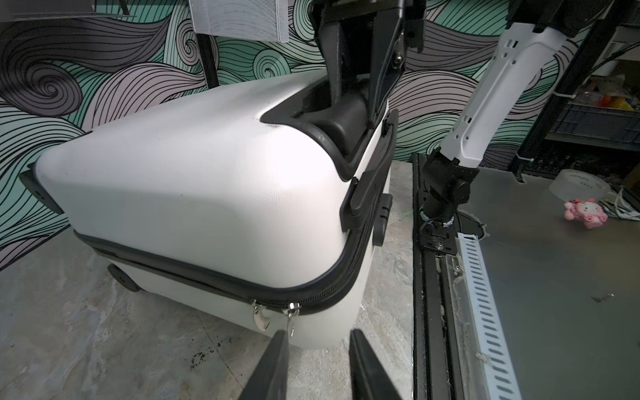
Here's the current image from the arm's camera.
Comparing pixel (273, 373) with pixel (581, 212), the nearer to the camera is pixel (273, 373).
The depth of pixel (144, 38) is 569 mm.
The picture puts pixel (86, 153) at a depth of 178 mm.
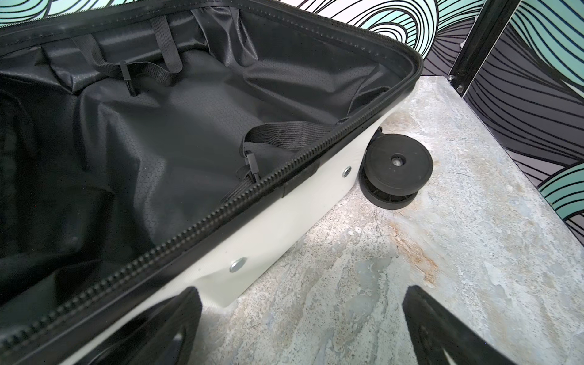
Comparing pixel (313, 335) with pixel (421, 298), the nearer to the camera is pixel (421, 298).
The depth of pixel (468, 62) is 370 mm.
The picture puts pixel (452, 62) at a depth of 387 mm.
